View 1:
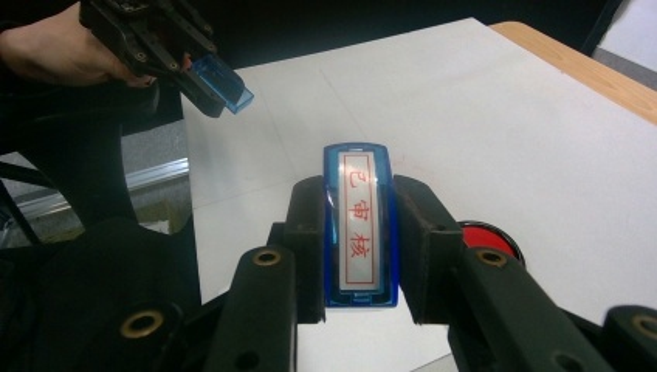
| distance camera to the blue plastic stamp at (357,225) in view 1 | 0.09 m |
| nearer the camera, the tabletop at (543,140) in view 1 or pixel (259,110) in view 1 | the tabletop at (543,140) in view 1 |
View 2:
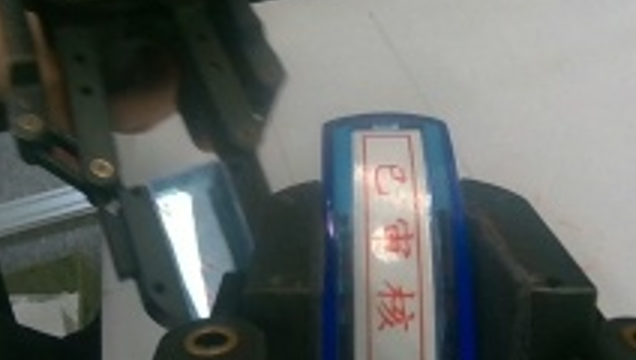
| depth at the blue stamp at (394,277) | 0.09 m |
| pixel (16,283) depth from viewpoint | 1.21 m |
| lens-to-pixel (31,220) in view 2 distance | 1.32 m |
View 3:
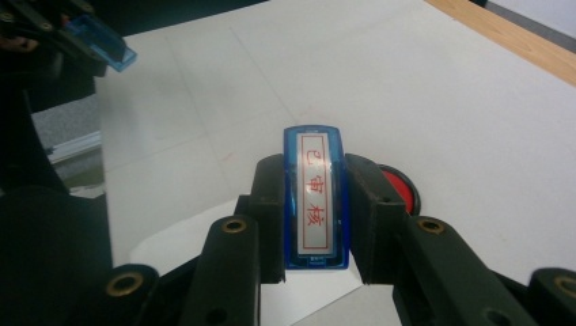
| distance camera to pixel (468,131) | 0.30 m |
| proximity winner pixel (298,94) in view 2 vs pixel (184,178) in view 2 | pixel (184,178) in view 2 |
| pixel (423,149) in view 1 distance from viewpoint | 0.37 m |
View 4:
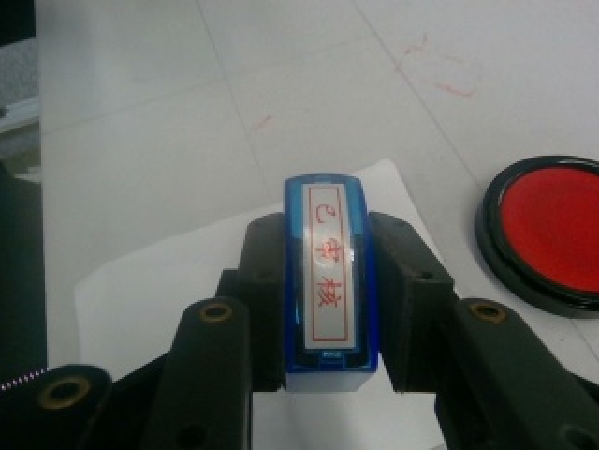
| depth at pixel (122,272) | 0.18 m |
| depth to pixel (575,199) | 0.17 m |
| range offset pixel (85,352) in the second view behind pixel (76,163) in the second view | 0.15 m |
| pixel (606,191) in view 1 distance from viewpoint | 0.32 m |
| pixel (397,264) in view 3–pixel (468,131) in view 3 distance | 0.28 m |
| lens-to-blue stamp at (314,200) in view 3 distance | 0.09 m |
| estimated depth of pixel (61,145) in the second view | 0.18 m |
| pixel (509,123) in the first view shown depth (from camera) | 0.39 m |
